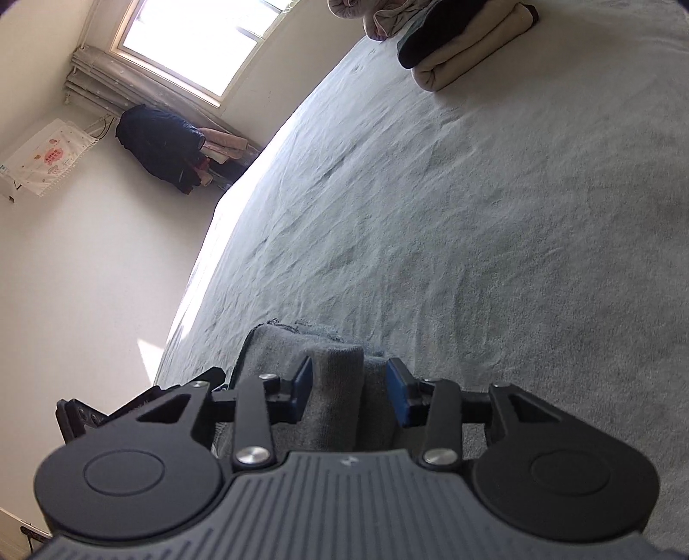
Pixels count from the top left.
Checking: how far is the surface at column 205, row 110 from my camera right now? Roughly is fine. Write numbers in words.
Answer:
Two hundred twenty-four centimetres.
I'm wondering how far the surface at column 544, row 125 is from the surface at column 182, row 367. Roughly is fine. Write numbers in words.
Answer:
Ninety-six centimetres.
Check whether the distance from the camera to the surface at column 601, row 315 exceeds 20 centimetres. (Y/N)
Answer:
N.
